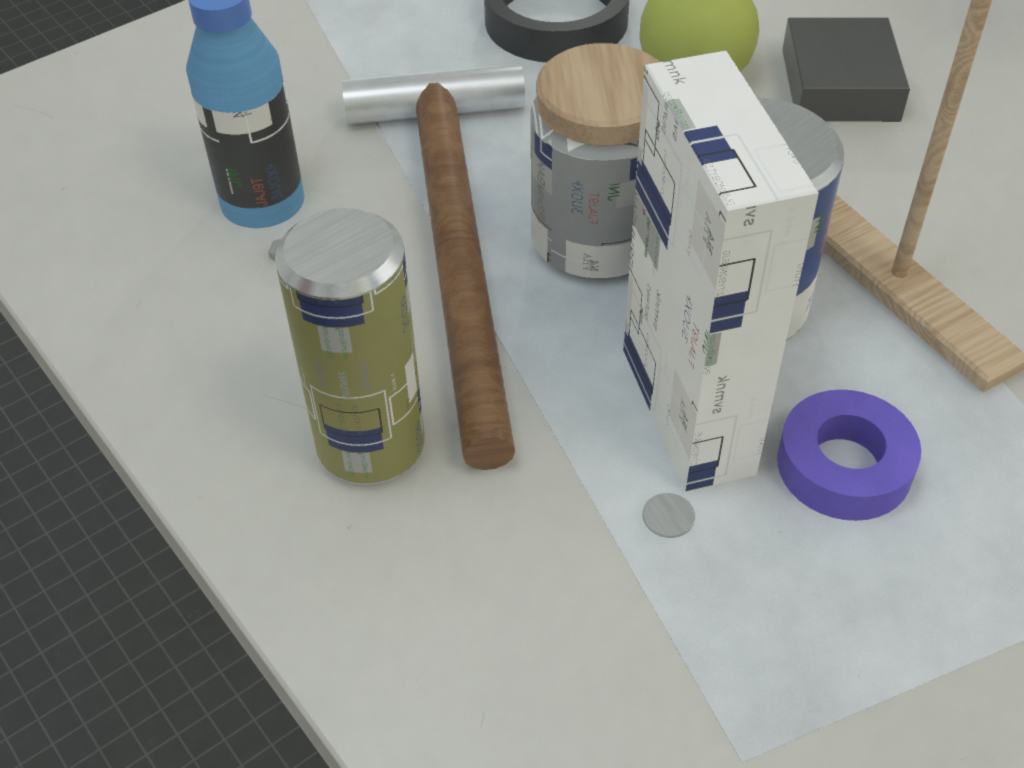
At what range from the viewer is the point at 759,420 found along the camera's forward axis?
22.39 inches

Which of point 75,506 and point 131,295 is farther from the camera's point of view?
point 75,506

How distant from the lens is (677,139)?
1.645 feet

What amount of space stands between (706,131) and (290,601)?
0.889ft

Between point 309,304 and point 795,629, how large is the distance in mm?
250

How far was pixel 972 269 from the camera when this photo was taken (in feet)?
2.270

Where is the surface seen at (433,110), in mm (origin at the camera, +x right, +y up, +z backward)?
(-47, 162, -749)

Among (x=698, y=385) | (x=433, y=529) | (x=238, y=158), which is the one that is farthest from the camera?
(x=238, y=158)

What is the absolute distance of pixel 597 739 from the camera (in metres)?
0.518

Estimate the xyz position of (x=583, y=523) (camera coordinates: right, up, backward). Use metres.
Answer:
(0.033, -0.065, -0.587)

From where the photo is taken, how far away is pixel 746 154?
0.483m

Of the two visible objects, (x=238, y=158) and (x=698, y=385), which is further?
(x=238, y=158)

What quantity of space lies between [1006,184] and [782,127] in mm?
211

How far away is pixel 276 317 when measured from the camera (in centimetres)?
67.7

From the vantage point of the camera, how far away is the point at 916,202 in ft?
2.076

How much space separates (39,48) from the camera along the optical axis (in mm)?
2466

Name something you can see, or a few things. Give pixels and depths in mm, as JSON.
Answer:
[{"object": "box", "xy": [712, 264], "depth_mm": 492}, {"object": "bottle", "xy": [243, 115], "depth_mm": 663}]

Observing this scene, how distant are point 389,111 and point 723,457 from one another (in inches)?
12.68
